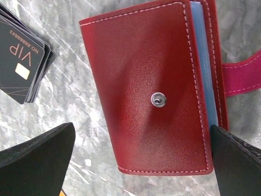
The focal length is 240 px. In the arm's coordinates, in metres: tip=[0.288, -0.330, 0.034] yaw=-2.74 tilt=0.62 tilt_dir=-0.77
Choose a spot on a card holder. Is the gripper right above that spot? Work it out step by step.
Card holder: pixel (149, 94)
Where the gripper would land: (141, 129)
Offset right in the picture ≈ 0.006 m
Offset up in the picture ≈ 0.025 m
Picture right, in the arm's axes = (cos(yaw), sin(yaw)) = (cos(-2.74), sin(-2.74)) = (-0.920, -0.391)
Picture up, in the arm's axes = (-sin(yaw), cos(yaw)) = (0.391, -0.920)
Move = offset right · picture right + offset up · picture up = 0.006 · (-0.920, -0.391) + 0.025 · (0.391, -0.920) = (0.004, -0.025) m
New position = tip + move = (0.288, -0.330) + (0.004, -0.025) = (0.292, -0.355) m
Length of the move = √(0.004² + (-0.025)²) = 0.025 m
Lined up (within 0.02 m)? 0.025 ≥ 0.02, so no
